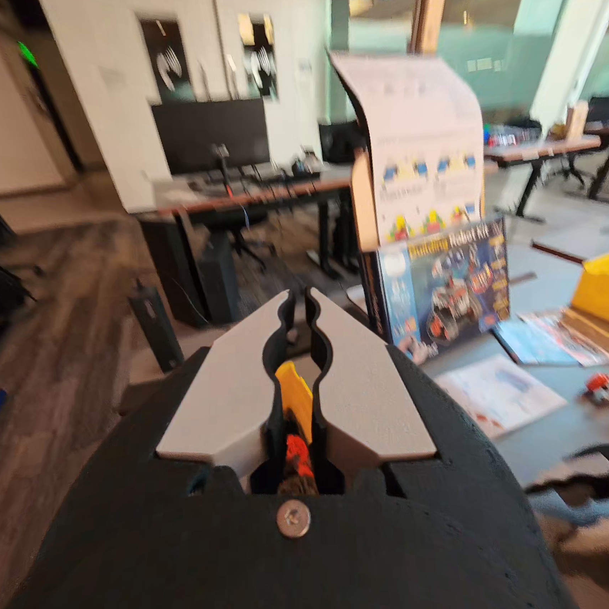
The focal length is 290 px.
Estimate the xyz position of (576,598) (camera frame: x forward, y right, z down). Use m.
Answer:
(0.283, 0.278, 0.301)

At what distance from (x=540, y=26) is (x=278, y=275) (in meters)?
5.680

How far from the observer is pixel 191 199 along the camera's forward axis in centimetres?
153.8

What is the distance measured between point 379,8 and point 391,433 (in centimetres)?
511.8

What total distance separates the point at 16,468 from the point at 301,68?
4.886 meters

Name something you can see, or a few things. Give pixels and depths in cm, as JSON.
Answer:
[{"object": "blue kit box", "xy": [442, 290], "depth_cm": 54.1}, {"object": "yellow bin", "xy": [605, 286], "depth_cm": 62.9}, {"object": "printed sheet", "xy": [423, 141], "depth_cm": 56.9}, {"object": "paper sheet", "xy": [498, 394], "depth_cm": 49.6}]

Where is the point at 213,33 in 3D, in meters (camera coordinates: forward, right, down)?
(3.473, -1.052, -3.108)

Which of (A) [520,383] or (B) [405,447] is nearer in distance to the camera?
(B) [405,447]

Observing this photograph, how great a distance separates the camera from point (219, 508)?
0.050 metres

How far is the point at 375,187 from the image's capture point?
544 millimetres

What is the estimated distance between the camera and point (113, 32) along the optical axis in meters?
3.139

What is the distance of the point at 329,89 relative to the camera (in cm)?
425.3

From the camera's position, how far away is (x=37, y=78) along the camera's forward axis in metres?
4.671

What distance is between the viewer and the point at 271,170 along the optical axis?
74.65 inches

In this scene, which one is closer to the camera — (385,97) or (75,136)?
(385,97)

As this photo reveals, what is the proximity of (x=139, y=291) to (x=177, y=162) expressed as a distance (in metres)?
1.263

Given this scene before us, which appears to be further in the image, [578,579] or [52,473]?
[52,473]

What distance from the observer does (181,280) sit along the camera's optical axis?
1.637m
